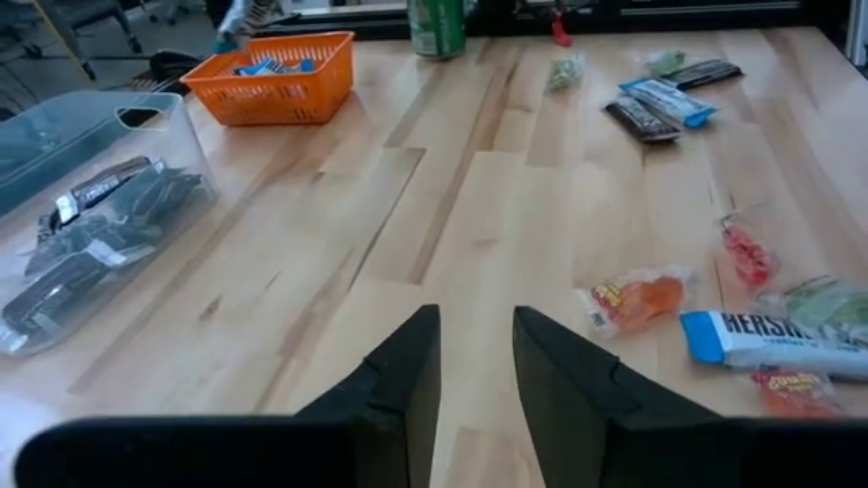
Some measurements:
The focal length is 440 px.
> How far does the TCP still need to travel forward to reach the level of the orange-wrapped candy at pixel (643, 296), in inches?
Approximately 4.2 in
> My fingers vs the orange-wrapped candy at pixel (643, 296): how far apart, left to right, in inches?
3.7 in right
